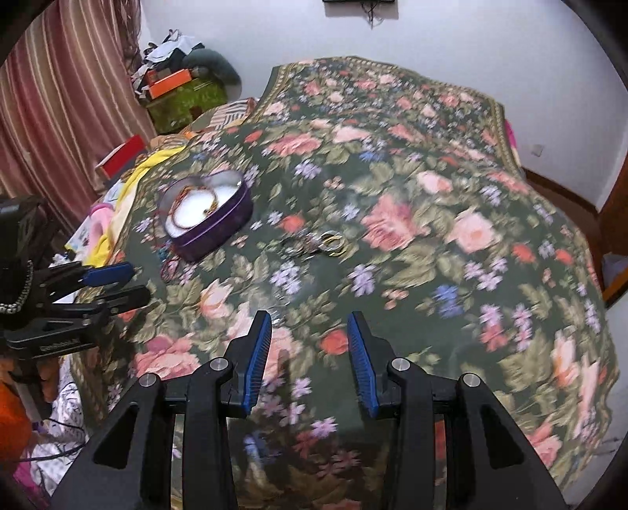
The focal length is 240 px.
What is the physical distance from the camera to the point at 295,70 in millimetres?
565

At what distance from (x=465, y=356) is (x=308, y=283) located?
0.123 metres

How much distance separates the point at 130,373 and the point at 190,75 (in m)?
1.681

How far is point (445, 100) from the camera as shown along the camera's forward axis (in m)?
0.497

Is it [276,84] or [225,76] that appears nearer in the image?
[276,84]

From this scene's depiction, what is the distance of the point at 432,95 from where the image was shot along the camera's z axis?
0.505 m

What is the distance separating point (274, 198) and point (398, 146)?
16.2 centimetres

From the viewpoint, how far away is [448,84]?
20.87 inches

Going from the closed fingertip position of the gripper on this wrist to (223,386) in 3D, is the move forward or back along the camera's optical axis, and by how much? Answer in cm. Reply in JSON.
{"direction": "back", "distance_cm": 6.0}

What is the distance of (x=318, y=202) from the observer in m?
0.221

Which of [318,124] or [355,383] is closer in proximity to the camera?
[355,383]

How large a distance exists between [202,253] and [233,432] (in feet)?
0.511

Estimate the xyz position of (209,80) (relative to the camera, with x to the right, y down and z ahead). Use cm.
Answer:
(-67.4, -125.4, 124.9)

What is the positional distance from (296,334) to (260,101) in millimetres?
678

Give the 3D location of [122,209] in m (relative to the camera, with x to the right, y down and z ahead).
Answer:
(-0.342, -0.093, 0.349)

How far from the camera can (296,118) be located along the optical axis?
51.6 cm

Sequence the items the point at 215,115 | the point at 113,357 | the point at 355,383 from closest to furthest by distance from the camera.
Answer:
the point at 355,383 < the point at 113,357 < the point at 215,115

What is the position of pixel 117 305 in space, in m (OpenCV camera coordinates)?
(-0.153, 0.037, 0.151)

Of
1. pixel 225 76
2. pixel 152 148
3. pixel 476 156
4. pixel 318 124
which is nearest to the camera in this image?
pixel 318 124

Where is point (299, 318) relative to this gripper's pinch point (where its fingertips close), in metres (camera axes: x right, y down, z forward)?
(-0.006, 0.005, 0.037)

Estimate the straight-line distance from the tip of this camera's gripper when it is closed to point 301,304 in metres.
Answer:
0.045

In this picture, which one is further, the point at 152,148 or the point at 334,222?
the point at 152,148

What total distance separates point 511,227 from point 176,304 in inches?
11.20

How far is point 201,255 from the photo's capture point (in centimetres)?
21.2

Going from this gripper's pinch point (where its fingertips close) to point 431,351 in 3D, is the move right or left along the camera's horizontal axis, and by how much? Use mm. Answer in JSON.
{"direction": "right", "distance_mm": 64}

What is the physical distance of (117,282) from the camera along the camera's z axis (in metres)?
0.181

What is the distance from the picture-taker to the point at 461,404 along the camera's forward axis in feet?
0.178
